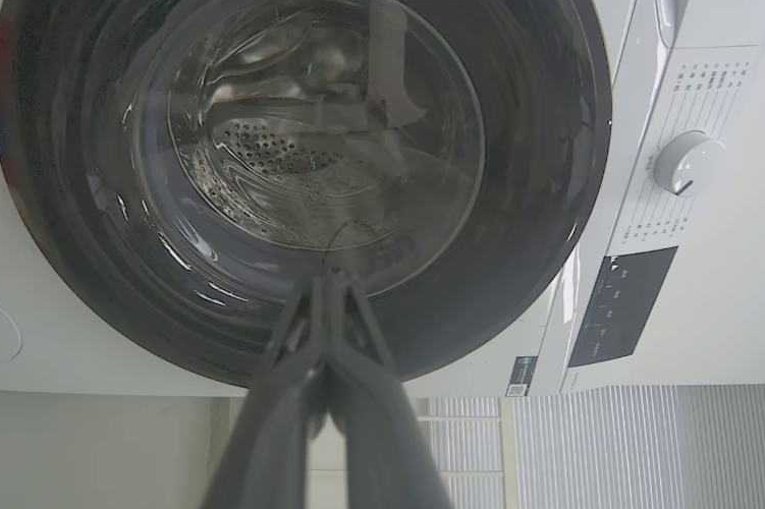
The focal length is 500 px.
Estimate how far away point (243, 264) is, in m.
0.534
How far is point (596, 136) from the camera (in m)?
0.383
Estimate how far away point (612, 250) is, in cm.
49.2
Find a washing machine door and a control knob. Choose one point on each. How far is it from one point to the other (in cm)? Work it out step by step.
Washing machine door: pixel (57, 155), depth ~ 39.9 cm
Control knob: pixel (685, 162), depth ~ 42.9 cm
Offset across the image ~ 52.8 cm
Depth offset = 42.9 - 39.9 = 3.0 cm
Total distance = sqrt(offset across the image**2 + depth offset**2) = sqrt(52.8**2 + 3.0**2) = 52.9 cm
